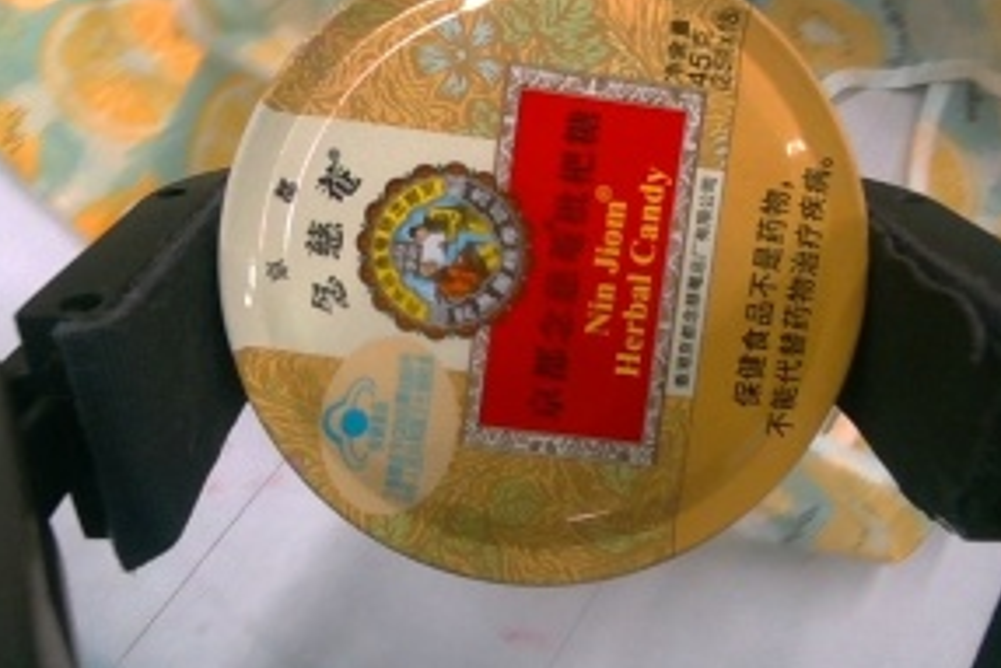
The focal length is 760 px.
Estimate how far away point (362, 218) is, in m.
0.076
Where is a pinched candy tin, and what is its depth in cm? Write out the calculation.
Position in the image: (544, 222)
Edge pixels: (254, 404), (830, 116)
Span in pixels = sqrt((830 - 254)**2 + (404 - 116)**2) = 644 px
True span ~ 6.6 cm
Depth = focal length * true span / span in pixels = 760 * 6.6 / 644 = 7.8 cm
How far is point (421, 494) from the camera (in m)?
0.079
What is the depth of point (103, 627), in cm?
18.9
